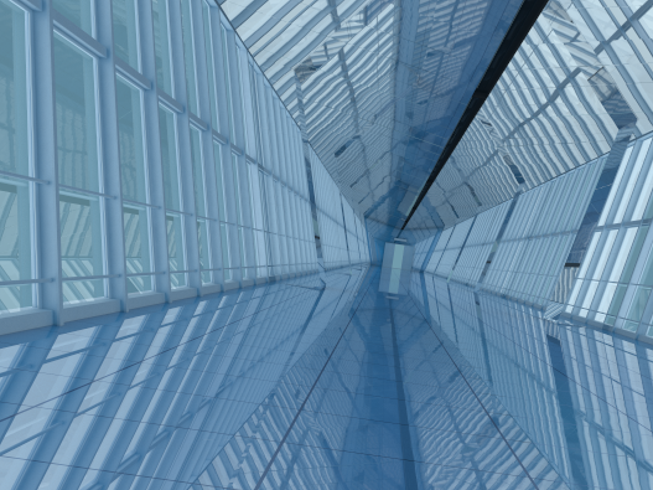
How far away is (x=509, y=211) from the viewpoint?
4254 cm

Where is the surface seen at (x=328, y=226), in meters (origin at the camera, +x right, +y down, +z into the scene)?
(0.10, -0.73, 41.77)

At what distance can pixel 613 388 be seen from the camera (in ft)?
30.4

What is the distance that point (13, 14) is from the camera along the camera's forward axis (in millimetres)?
28828

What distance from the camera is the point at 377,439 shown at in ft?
16.8

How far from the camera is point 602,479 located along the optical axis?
4.89 m

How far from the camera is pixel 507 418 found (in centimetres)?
645

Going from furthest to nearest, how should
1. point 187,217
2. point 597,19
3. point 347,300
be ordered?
point 347,300, point 187,217, point 597,19

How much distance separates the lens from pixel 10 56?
91.4ft

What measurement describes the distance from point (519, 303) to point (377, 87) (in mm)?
15723

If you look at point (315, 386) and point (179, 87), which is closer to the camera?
point (315, 386)

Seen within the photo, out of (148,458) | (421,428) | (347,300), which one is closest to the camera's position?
(148,458)

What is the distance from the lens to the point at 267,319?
1175 cm

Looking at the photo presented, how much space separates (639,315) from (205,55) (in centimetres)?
2325

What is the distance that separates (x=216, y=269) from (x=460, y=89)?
511 cm

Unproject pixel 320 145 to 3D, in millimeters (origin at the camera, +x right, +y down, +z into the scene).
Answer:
(-281, -3600, 40590)

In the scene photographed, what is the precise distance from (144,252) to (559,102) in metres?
9.41

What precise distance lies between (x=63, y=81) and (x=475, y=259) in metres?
37.6

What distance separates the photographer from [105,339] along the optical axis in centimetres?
771

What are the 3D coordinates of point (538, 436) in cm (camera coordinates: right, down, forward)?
(110, 94, 593)

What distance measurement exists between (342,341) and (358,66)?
9.88 m

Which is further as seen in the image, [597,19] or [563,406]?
[597,19]

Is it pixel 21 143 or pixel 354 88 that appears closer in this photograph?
pixel 354 88
